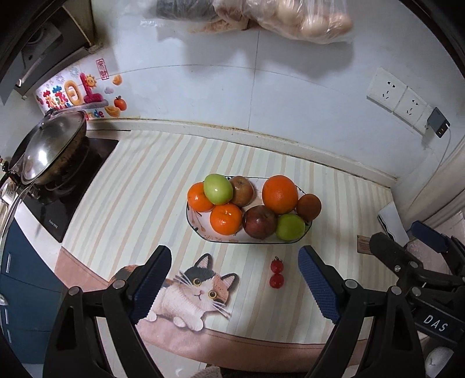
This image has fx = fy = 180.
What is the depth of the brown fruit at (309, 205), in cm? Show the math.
Physical size ≈ 5.4 cm
Opposite edges: (299, 216), (318, 197)
Size in pixels = √((318 - 299)² + (216 - 197)²) = 27 px
Distance = focal length × physical size / size in pixels = 180 × 5.4 / 27 = 36.0 cm
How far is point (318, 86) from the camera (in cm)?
30.8
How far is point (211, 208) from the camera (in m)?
0.37
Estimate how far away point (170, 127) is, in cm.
51.3
